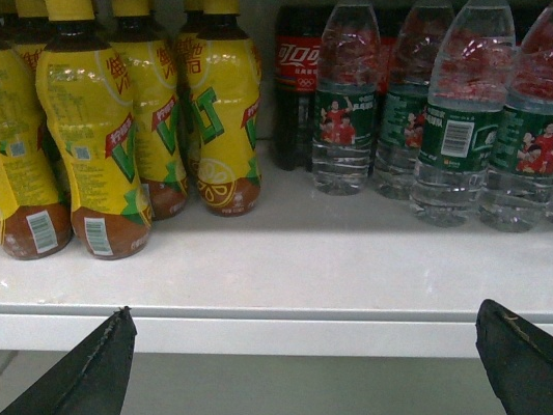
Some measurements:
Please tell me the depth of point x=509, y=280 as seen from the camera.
I'd say 344 millimeters.

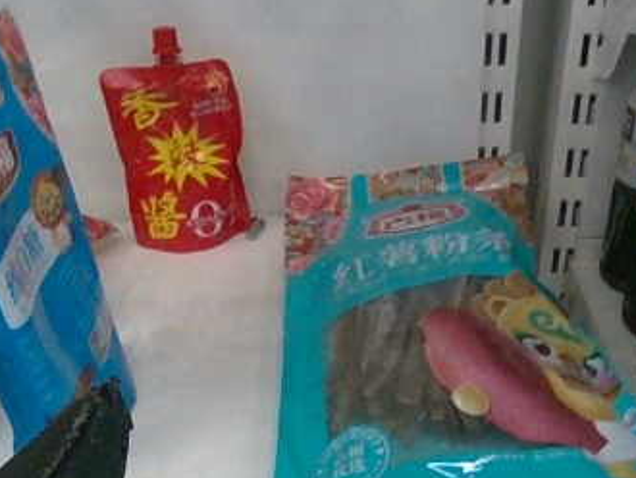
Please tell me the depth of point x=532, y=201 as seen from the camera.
I'd say 716 millimeters.

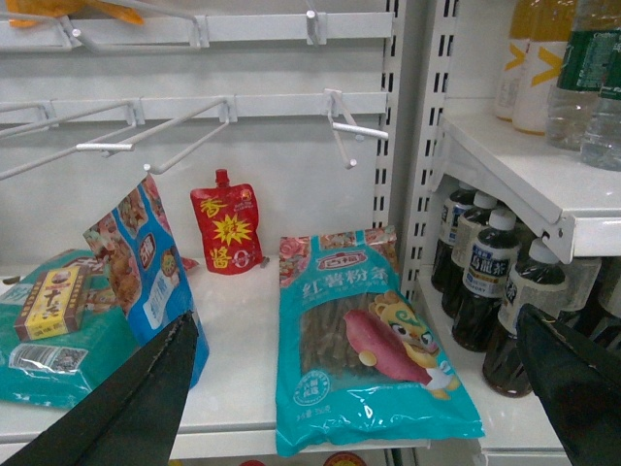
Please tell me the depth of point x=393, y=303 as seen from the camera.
I'd say 506 millimeters.

